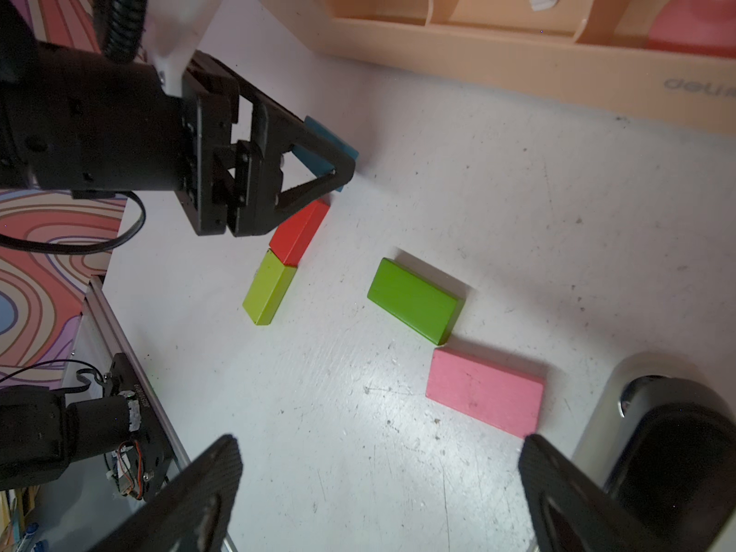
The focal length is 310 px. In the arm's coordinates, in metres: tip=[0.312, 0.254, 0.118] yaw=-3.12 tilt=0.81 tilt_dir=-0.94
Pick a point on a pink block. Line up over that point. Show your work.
Pink block: pixel (495, 393)
Where the gripper would land: (472, 400)
Error right in the picture ≈ 0.012 m
Error up in the picture ≈ 0.004 m
Picture right, in the arm's axes = (cos(yaw), sin(yaw)) = (cos(-3.12), sin(-3.12)) = (-1.000, -0.022)
Picture up, in the arm's axes = (-sin(yaw), cos(yaw)) = (0.022, -1.000)
Move = error right × picture right + error up × picture up = 0.012 × (-1.000, -0.022) + 0.004 × (0.022, -1.000) = (-0.012, -0.004) m
Goal = tip + move = (0.312, 0.254) + (-0.012, -0.004) = (0.300, 0.250) m
Distance to move = √((-0.012)² + (-0.004)²) = 0.013 m
Already lined up (within 0.02 m)? 0.013 < 0.02, so yes
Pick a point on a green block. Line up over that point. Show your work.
Green block: pixel (409, 297)
Where the gripper would land: (472, 400)
Error right in the picture ≈ -0.038 m
Error up in the picture ≈ 0.055 m
Picture right, in the arm's axes = (cos(yaw), sin(yaw)) = (cos(-3.12), sin(-3.12)) = (-1.000, -0.022)
Picture up, in the arm's axes = (-sin(yaw), cos(yaw)) = (0.022, -1.000)
Move = error right × picture right + error up × picture up = -0.038 × (-1.000, -0.022) + 0.055 × (0.022, -1.000) = (0.039, -0.054) m
Goal = tip + move = (0.312, 0.254) + (0.039, -0.054) = (0.351, 0.200) m
Distance to move = √(0.039² + (-0.054)²) = 0.067 m
Already lined up (within 0.02 m)? 0.067 ≥ 0.02, so no
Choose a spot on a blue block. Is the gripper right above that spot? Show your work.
Blue block: pixel (320, 167)
Where the gripper would land: (472, 400)
Error right in the picture ≈ -0.090 m
Error up in the picture ≈ 0.139 m
Picture right, in the arm's axes = (cos(yaw), sin(yaw)) = (cos(-3.12), sin(-3.12)) = (-1.000, -0.022)
Picture up, in the arm's axes = (-sin(yaw), cos(yaw)) = (0.022, -1.000)
Move = error right × picture right + error up × picture up = -0.090 × (-1.000, -0.022) + 0.139 × (0.022, -1.000) = (0.093, -0.137) m
Goal = tip + move = (0.312, 0.254) + (0.093, -0.137) = (0.405, 0.117) m
Distance to move = √(0.093² + (-0.137)²) = 0.166 m
Lined up (within 0.02 m)? 0.166 ≥ 0.02, so no
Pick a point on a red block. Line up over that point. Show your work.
Red block: pixel (295, 232)
Where the gripper would land: (472, 400)
Error right in the picture ≈ -0.146 m
Error up in the picture ≈ 0.111 m
Picture right, in the arm's axes = (cos(yaw), sin(yaw)) = (cos(-3.12), sin(-3.12)) = (-1.000, -0.022)
Picture up, in the arm's axes = (-sin(yaw), cos(yaw)) = (0.022, -1.000)
Move = error right × picture right + error up × picture up = -0.146 × (-1.000, -0.022) + 0.111 × (0.022, -1.000) = (0.148, -0.108) m
Goal = tip + move = (0.312, 0.254) + (0.148, -0.108) = (0.460, 0.146) m
Distance to move = √(0.148² + (-0.108)²) = 0.183 m
Already lined up (within 0.02 m)? 0.183 ≥ 0.02, so no
